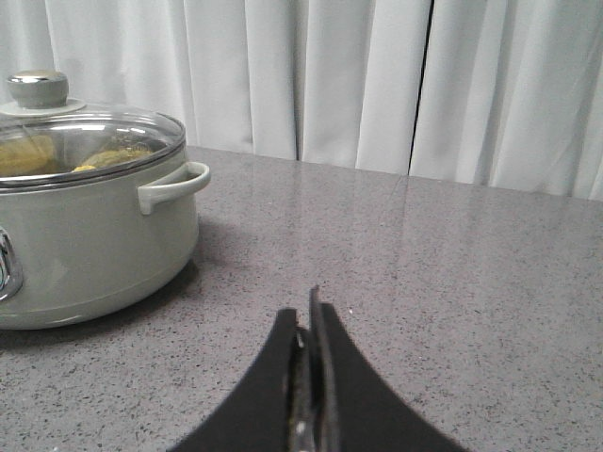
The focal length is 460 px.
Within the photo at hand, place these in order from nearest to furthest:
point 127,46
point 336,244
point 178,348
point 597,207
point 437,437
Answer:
1. point 437,437
2. point 178,348
3. point 336,244
4. point 597,207
5. point 127,46

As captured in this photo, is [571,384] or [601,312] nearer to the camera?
[571,384]

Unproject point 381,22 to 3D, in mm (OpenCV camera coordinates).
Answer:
(123, -288, 697)

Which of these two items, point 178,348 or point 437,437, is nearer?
point 437,437

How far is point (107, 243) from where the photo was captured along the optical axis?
1.205 feet

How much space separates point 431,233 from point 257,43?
431 millimetres

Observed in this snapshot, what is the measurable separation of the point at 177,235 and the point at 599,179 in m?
0.618

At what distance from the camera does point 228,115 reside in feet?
2.802

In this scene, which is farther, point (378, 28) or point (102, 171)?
point (378, 28)

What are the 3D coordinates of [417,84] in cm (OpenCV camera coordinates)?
(18.4, -20.2, 71.9)

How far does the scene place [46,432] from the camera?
1.000 feet

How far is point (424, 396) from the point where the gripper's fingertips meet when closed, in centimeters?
26.1

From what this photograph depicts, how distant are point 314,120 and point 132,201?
1.581ft

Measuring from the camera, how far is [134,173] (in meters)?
0.368

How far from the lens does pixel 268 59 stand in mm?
780

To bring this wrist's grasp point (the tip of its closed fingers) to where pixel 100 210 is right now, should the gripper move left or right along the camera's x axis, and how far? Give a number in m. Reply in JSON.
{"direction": "left", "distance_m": 0.154}

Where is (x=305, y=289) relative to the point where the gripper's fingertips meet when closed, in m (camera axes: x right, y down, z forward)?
(0.004, 0.042, 0.344)

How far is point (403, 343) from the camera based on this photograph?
0.393 m

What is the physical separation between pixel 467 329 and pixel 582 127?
0.430m

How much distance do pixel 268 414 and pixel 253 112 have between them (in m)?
0.789

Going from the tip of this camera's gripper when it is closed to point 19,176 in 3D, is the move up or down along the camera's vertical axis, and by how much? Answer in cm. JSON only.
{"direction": "up", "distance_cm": 5.9}

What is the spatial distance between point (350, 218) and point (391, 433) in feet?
1.818

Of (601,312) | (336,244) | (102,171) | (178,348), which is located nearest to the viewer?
(102,171)

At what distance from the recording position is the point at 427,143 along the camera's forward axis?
745mm

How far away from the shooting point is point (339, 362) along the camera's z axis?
8.5cm

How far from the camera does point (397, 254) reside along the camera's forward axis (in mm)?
531

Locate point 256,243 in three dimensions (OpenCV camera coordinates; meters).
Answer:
(-0.049, 0.033, 0.545)
